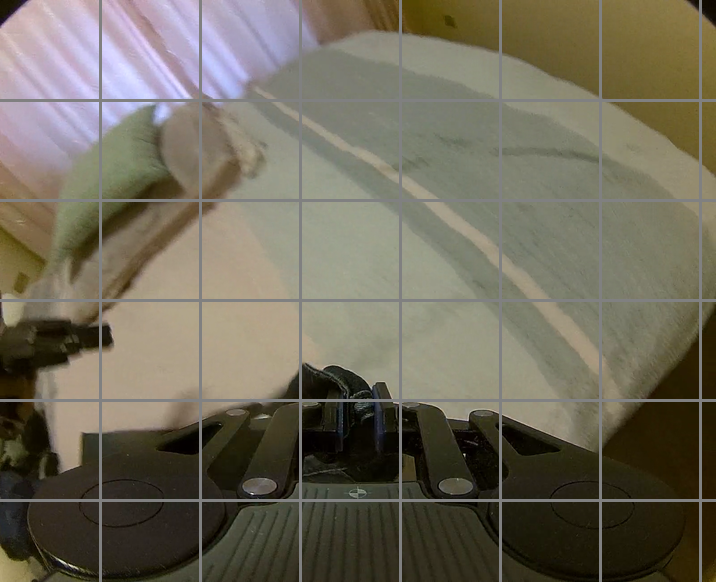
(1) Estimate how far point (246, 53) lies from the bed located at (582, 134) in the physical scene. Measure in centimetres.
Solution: Approx. 159.6 centimetres.
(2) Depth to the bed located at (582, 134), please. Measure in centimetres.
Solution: Approx. 42.1 centimetres.
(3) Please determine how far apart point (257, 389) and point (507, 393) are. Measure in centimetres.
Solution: Approx. 34.8 centimetres.
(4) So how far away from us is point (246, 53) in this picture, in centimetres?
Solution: Approx. 124.7 centimetres.
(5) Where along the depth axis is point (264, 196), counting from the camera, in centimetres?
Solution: Approx. 69.7 centimetres.
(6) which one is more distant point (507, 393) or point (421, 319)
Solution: Point (421, 319).
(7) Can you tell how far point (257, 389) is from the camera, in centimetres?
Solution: Approx. 47.6 centimetres.
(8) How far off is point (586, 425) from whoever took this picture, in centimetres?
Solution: Approx. 26.4 centimetres.
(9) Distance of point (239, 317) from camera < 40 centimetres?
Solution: Nope.
